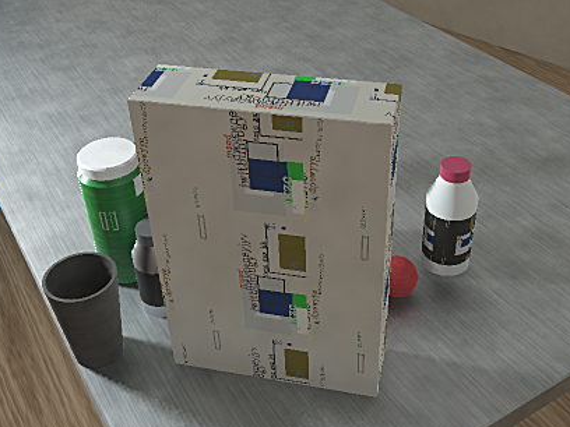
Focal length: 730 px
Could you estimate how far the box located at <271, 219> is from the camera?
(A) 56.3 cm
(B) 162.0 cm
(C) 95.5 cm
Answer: (A) 56.3 cm
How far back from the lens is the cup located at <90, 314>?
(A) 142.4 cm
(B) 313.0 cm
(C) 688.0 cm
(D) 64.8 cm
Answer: (D) 64.8 cm
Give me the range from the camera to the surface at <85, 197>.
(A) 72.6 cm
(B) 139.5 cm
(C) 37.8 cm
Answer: (A) 72.6 cm
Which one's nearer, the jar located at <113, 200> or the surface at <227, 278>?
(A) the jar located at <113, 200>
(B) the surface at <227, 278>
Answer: (B) the surface at <227, 278>
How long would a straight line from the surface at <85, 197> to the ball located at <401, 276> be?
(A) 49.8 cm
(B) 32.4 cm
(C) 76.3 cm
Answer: (B) 32.4 cm
